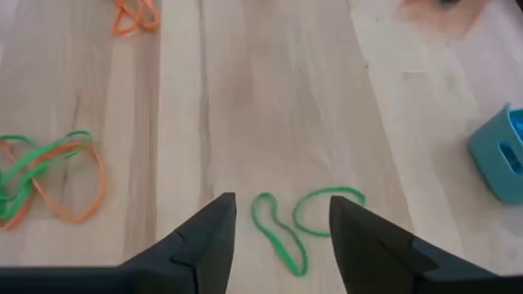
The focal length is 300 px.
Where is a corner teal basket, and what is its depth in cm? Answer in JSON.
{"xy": [518, 183], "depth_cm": 28.5}
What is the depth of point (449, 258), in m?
0.064
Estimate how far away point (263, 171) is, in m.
0.280
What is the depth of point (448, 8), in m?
0.436
